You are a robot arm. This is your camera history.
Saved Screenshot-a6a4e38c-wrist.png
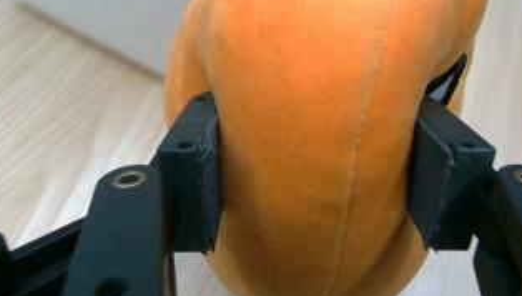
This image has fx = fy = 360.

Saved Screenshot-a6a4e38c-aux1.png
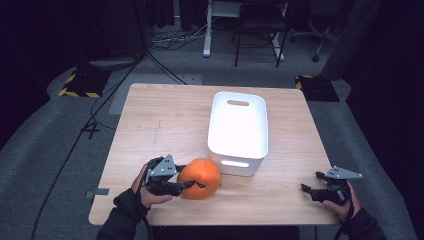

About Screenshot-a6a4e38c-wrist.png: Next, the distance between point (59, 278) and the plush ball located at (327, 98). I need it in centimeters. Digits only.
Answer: 6.1
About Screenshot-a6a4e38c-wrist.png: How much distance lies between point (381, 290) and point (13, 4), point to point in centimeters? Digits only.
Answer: 34.1
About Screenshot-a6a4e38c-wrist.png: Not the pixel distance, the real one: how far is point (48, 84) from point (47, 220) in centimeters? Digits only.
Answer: 10.1
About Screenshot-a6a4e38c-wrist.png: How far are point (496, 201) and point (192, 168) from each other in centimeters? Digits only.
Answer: 6.3
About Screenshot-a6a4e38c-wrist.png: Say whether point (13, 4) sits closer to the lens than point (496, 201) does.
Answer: no
